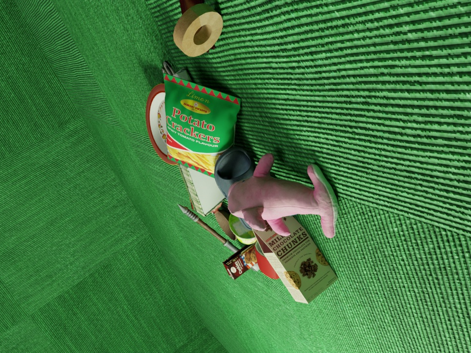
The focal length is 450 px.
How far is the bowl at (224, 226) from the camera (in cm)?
146.2
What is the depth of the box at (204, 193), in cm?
126.4
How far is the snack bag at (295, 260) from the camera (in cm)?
105.1
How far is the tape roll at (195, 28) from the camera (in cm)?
82.7
